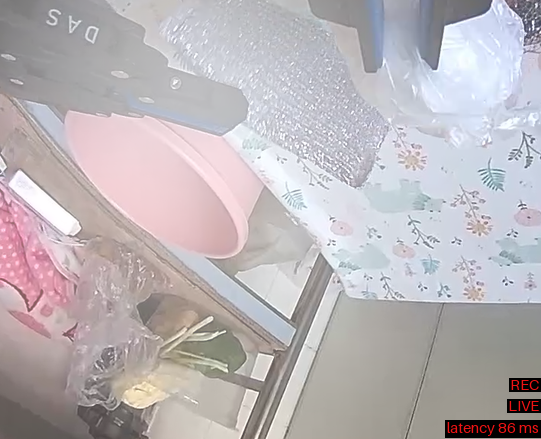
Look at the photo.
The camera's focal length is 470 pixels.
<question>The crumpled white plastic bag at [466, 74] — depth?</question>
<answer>117 millimetres.</answer>
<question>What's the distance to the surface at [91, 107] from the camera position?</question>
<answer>229 millimetres.</answer>
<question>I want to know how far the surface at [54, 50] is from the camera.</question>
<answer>140 millimetres.</answer>
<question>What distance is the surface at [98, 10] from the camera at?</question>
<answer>137 millimetres.</answer>
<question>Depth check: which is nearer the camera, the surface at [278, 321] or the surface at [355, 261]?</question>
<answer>The surface at [355, 261].</answer>
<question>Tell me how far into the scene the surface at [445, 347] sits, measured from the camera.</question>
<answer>1105 millimetres.</answer>
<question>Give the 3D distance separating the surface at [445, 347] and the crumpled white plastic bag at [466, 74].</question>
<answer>1120 millimetres.</answer>
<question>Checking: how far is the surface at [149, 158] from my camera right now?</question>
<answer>581 millimetres.</answer>
